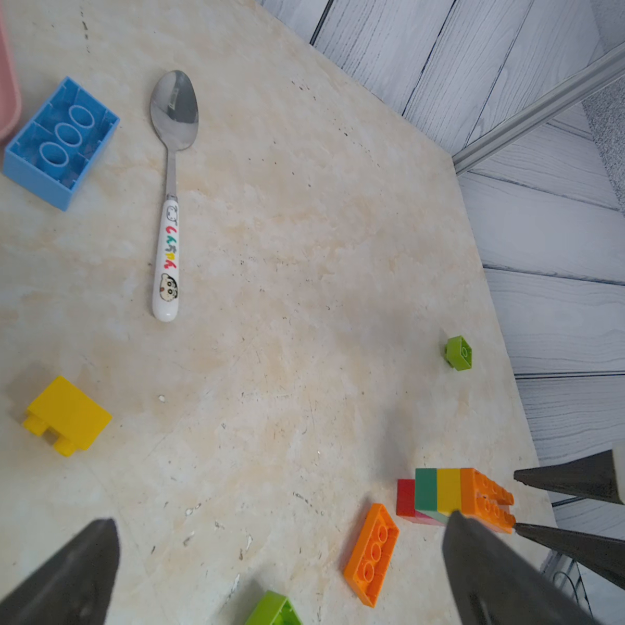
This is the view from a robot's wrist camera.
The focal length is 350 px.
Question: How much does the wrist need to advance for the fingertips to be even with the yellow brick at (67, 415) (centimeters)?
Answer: 6.9 centimeters

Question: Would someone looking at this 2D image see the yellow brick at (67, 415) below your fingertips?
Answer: Nope

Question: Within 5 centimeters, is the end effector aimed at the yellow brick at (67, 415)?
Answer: Nope

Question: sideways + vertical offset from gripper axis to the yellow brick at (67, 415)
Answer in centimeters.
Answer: 9.8 centimeters left, 2.0 centimeters down

